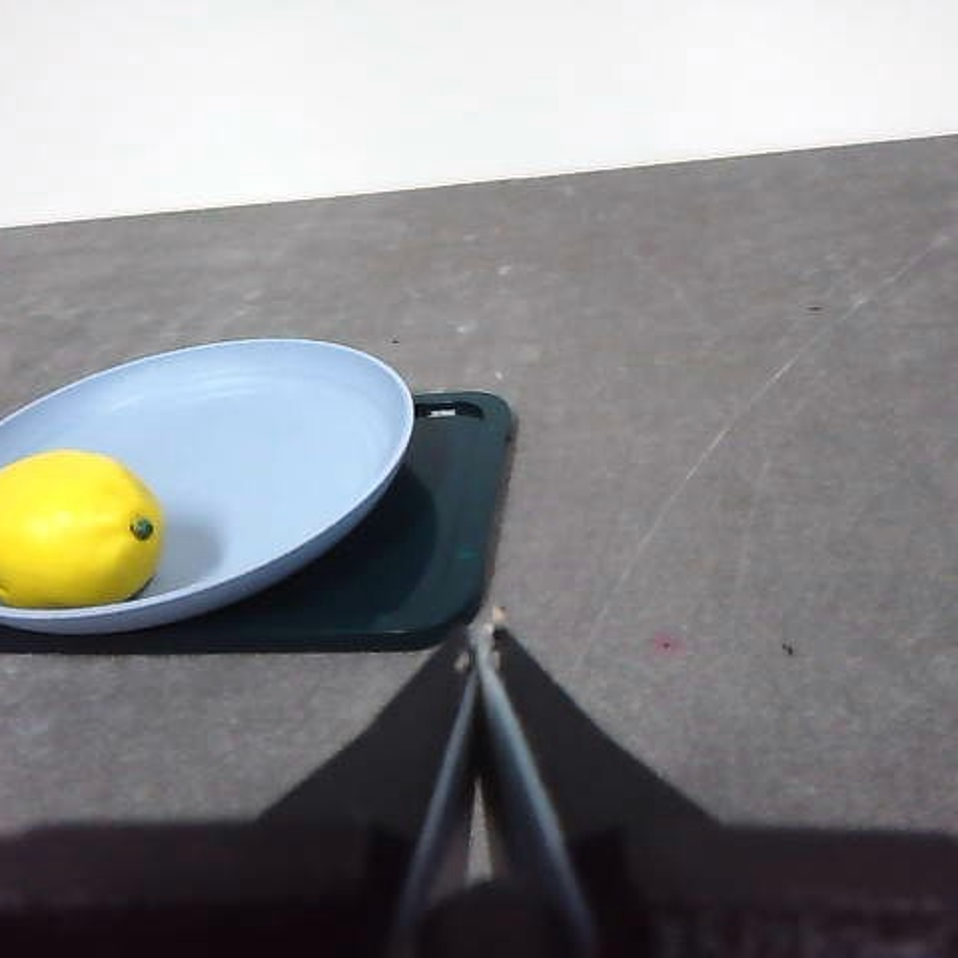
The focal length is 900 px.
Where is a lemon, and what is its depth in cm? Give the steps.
Location: (60, 529)
Opposite edges: (58, 450), (58, 605)
Size in the image = 605 − 450 = 155 px
True size ≈ 5.5 cm
Distance = focal length × true size ÷ size in the image = 900 × 5.5 ÷ 155 = 31.9 cm
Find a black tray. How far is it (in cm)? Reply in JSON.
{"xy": [408, 573], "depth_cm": 32.8}
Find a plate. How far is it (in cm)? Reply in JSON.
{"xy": [266, 444], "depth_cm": 40.4}
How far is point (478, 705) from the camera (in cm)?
11.1
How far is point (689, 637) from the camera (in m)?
0.292
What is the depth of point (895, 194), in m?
0.591
